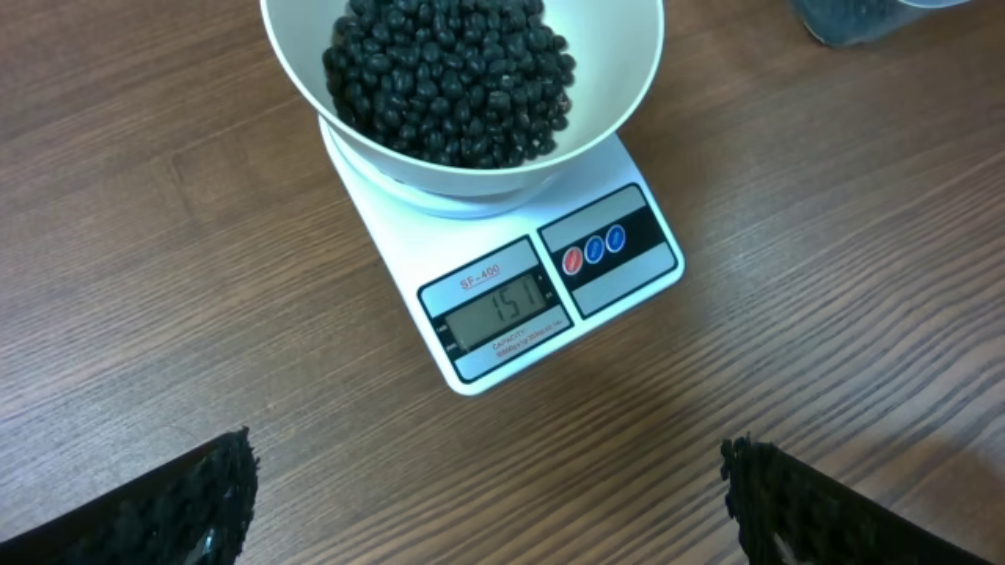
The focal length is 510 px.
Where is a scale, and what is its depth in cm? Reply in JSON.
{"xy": [522, 266], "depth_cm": 27.3}
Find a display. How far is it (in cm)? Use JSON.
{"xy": [514, 300], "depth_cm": 27.1}
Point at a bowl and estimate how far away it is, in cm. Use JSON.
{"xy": [613, 30], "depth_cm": 25.1}
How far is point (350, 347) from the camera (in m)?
0.27
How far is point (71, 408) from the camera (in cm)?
24.5
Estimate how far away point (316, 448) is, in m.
0.26
